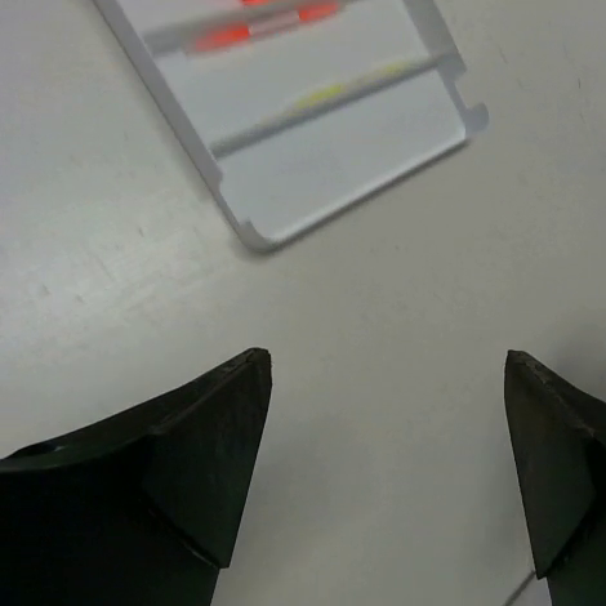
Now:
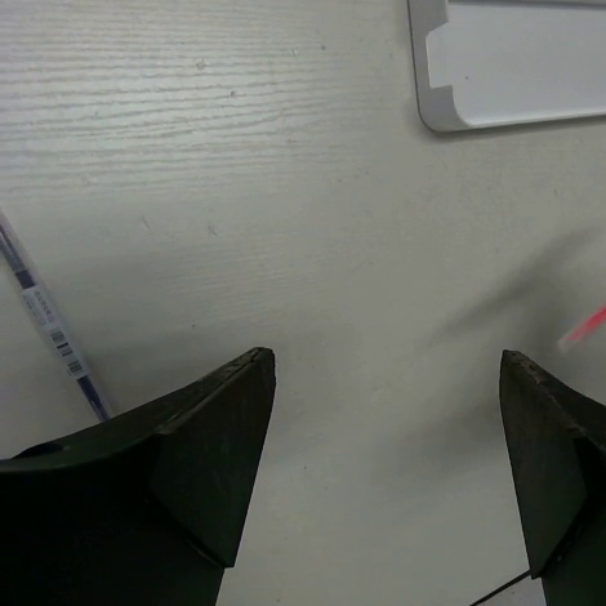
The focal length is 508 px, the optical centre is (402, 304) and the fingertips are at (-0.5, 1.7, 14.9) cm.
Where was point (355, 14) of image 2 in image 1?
[157, 197]
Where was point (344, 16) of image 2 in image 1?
[148, 202]
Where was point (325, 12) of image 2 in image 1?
[131, 206]
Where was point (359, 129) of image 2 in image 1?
[200, 278]
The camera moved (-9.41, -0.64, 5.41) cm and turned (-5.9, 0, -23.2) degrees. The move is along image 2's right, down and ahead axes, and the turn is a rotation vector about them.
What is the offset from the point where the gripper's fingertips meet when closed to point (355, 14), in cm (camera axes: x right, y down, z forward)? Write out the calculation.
Match in image 1: (157, 197)
Lens distortion: small
Without the rotation = (157, 197) rotated by (5.9, 0, 23.2) degrees = (223, 50)
Shift in x = 223 - 355 = -132 px
Pixels from centre = 223 - 402 = -179 px
Depth = (focal length × move right - pixels from centre × move ahead) / shift = (508 × (-9.41) - (-179) × 5.41) / (-132) = (-4780.28 - (-968.39)) / (-132) = -3811.89 / (-132) = 28.9 cm
Right of the camera = (x - centre x) × depth / focal length = (355 - 402) × 28.9 / 508 = -2.7 cm
Down from the camera = (y - centre y) × depth / focal length = (14 - 304) × 28.9 / 508 = -16.5 cm
From the fingertips = (right, down, depth) - fingertips = (-2.7, -16.5, 28.9) - (-0.5, 1.7, 14.9) = (-2.2, -18.2, 14.0) cm
Between the fingers? no
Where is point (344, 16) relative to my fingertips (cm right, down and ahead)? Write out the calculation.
Match in image 1: (148, 202)
Lens distortion: small
Without the rotation = (148, 202) rotated by (5.9, 0, 23.2) degrees = (212, 51)
Shift in x = 212 - 344 = -132 px
Pixels from centre = 212 - 402 = -190 px
Depth = (focal length × move right - pixels from centre × move ahead) / shift = (508 × (-9.41) - (-190) × 5.41) / (-132) = (-4780.28 - (-1027.9)) / (-132) = -3752.38 / (-132) = 28.4 cm
Right of the camera ≈ -3.3 cm
Down from the camera ≈ -16.3 cm
From the fingertips = (right, down, depth) - fingertips = (-3.3, -16.3, 28.4) - (-0.5, 1.7, 14.9) = (-2.8, -18.0, 13.5) cm
Between the fingers? no
